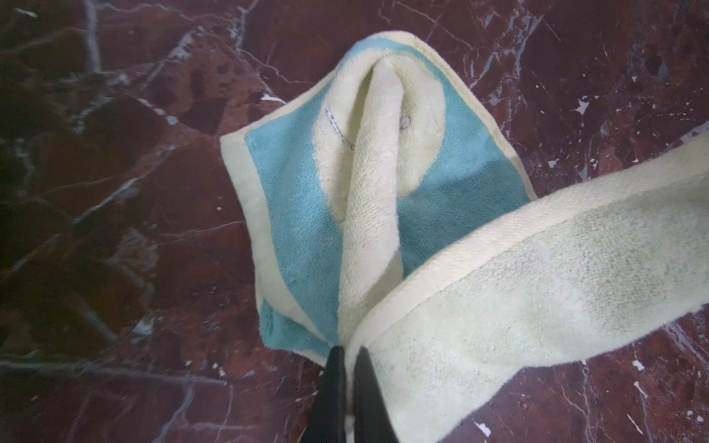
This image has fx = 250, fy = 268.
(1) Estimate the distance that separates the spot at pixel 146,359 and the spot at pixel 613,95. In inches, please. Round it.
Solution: About 14 inches apart.
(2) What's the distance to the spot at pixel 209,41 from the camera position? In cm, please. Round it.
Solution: It's 17 centimeters away.
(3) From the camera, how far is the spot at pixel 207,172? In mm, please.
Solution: Close to 160 millimeters.
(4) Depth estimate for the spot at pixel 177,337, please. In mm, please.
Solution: Close to 150 millimeters.
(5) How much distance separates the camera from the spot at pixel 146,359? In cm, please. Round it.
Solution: Estimated at 15 centimeters.
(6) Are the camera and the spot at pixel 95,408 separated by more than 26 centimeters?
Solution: No
